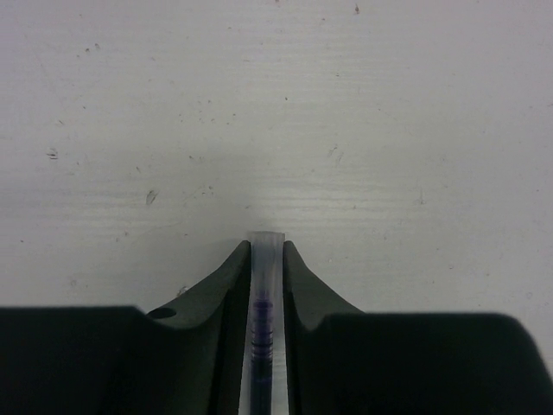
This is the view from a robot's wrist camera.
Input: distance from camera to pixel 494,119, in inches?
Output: 7 inches
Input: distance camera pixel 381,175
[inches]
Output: 6 inches
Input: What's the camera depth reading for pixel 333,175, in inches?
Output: 6 inches
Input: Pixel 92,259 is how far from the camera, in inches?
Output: 6 inches
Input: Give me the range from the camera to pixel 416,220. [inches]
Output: 6 inches
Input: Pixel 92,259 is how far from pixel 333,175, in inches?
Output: 4 inches
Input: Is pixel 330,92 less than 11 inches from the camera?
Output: yes
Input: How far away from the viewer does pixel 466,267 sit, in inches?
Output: 6 inches
